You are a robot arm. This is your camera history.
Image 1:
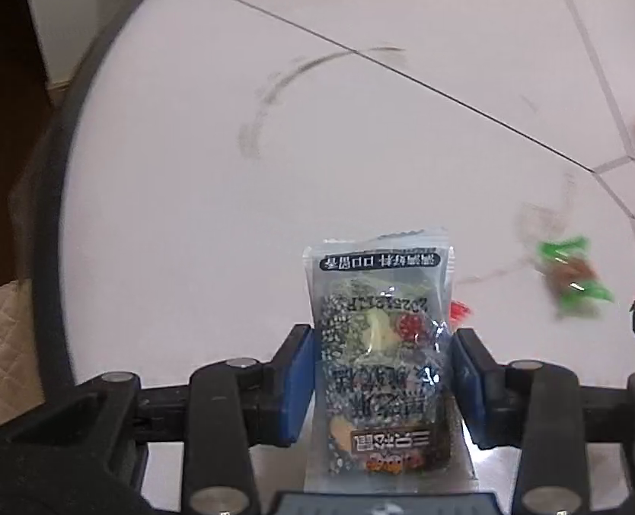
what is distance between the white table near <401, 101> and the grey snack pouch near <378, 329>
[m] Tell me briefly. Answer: 0.268 metres or so.
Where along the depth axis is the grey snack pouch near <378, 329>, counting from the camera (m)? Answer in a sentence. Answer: I'd estimate 0.152 metres.
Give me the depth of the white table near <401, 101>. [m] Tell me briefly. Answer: Estimated at 0.383 metres.
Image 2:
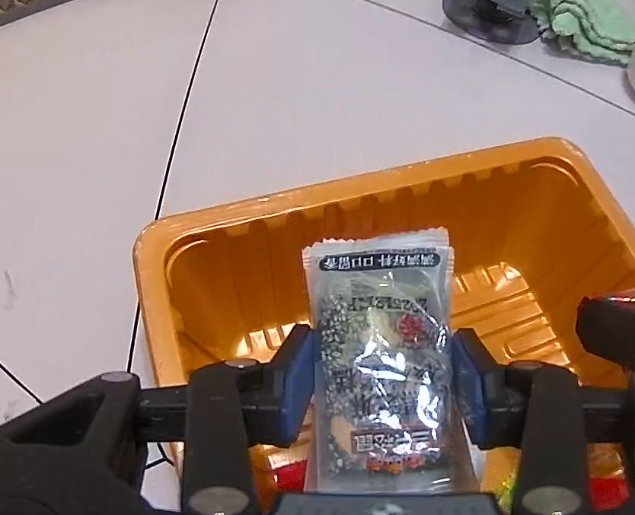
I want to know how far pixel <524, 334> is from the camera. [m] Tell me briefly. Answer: 0.275 metres from the camera.
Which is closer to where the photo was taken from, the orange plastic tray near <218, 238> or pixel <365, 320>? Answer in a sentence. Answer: Pixel <365, 320> is nearer.
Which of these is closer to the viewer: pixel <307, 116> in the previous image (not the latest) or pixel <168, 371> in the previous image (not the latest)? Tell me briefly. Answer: Pixel <168, 371> in the previous image (not the latest), it seems.
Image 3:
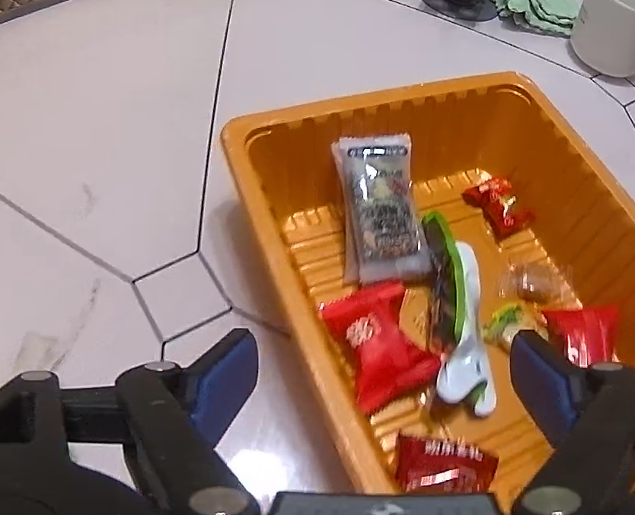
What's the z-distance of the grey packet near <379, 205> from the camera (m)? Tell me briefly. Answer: Depth: 0.319 metres.
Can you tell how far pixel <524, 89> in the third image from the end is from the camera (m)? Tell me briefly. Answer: 0.402 metres.
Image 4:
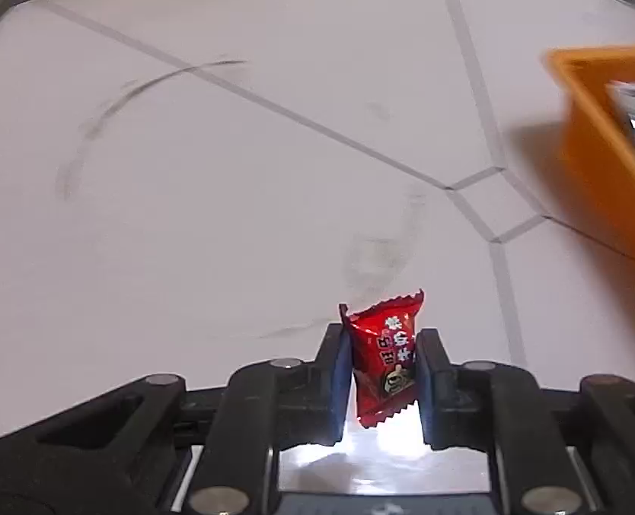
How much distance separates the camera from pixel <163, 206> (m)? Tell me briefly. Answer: Depth: 0.316 metres.
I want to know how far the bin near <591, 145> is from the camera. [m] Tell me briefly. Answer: Close to 0.317 metres.
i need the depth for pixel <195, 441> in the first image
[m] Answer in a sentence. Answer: It's about 0.080 metres away.
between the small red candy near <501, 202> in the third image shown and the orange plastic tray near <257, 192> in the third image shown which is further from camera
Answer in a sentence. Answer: The small red candy is the farther one.
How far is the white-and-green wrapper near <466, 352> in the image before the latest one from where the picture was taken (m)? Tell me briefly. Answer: Estimated at 0.283 metres.
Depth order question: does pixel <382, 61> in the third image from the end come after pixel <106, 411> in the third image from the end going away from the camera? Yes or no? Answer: yes
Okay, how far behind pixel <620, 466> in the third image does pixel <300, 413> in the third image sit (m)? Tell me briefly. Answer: Roughly 0.223 metres.
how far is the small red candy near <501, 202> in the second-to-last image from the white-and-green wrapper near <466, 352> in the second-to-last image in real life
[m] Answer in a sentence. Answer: That's roughly 0.117 metres.
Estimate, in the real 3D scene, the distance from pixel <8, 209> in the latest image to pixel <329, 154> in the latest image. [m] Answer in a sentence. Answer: I'd say 0.203 metres.
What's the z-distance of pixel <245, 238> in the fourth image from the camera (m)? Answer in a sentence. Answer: I'd estimate 0.310 metres.
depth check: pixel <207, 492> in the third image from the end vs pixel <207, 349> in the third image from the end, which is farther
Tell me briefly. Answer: Farther: pixel <207, 349> in the third image from the end
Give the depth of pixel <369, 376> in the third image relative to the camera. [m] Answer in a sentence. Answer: Its depth is about 0.278 metres.
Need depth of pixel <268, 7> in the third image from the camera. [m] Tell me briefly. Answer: About 0.496 metres.
